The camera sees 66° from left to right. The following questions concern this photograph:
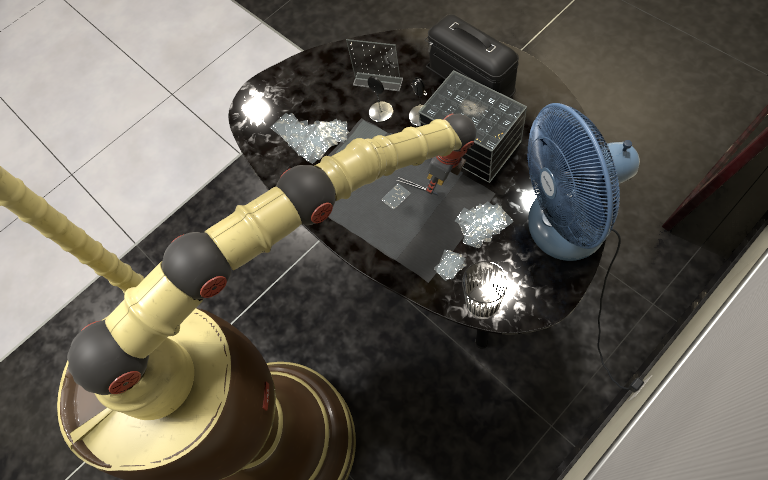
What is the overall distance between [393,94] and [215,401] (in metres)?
1.053

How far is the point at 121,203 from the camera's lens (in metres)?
2.671

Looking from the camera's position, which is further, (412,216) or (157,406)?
(412,216)

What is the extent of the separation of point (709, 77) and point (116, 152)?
8.913 feet

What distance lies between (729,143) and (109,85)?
2892 millimetres

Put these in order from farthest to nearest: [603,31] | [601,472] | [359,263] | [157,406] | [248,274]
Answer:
[603,31] → [248,274] → [359,263] → [157,406] → [601,472]

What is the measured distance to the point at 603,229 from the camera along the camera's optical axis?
1279 mm

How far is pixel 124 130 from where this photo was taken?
285.3cm

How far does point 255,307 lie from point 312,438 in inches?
26.48

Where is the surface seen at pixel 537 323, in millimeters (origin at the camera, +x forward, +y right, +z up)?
(1446, 375, -204)

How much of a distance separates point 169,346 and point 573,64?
2.264m

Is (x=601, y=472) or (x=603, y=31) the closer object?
(x=601, y=472)

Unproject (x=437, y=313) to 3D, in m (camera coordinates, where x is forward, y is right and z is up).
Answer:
(1.486, 0.134, -0.185)

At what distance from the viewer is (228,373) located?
1189 millimetres

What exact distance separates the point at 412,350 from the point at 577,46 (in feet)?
5.324

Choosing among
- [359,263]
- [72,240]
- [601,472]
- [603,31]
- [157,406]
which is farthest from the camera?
[603,31]

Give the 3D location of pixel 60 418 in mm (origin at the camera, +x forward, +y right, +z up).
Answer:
(1172, -640, -353)

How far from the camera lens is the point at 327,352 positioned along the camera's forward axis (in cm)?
226.2

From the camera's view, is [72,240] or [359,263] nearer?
[72,240]

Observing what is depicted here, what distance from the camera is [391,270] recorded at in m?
1.551

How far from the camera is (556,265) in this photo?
1.504 metres

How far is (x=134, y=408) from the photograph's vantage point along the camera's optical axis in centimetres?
106.3

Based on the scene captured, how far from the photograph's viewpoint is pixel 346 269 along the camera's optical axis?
240.2 cm
